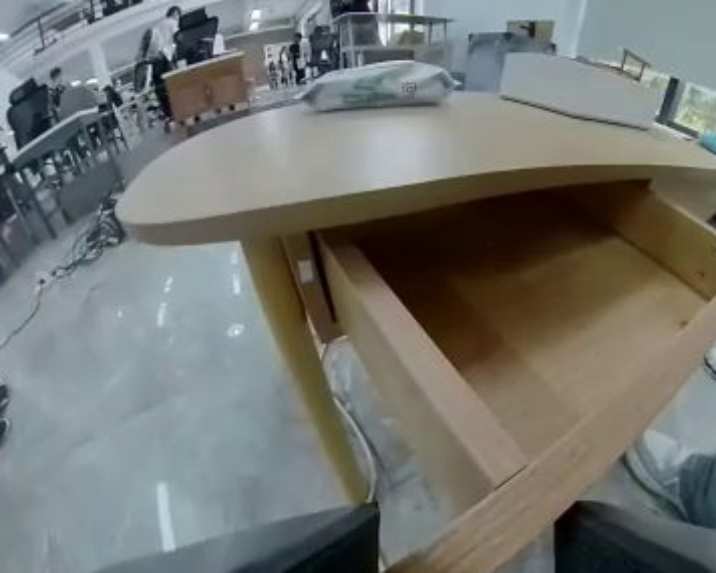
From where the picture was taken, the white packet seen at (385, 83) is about 378 mm away.
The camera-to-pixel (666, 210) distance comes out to 217 mm.
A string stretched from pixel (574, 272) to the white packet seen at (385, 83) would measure 329 mm.
